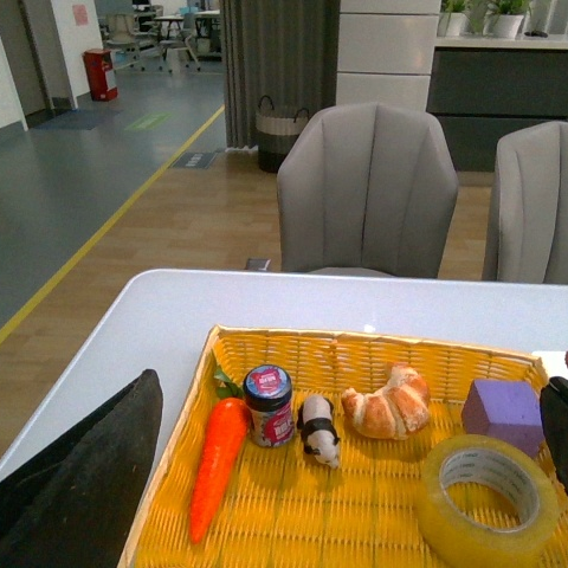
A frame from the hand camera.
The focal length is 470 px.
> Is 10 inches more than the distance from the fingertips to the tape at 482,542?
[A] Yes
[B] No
B
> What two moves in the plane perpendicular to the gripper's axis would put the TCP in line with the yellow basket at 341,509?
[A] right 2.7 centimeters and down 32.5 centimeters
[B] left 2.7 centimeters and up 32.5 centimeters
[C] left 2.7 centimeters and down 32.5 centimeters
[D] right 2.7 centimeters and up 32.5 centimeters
A
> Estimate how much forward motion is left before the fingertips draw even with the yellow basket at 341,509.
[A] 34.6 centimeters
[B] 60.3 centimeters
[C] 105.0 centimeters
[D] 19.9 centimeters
D
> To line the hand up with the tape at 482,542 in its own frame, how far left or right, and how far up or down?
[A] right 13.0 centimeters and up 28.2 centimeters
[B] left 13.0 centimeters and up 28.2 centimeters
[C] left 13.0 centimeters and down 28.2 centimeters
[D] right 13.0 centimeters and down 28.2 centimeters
D
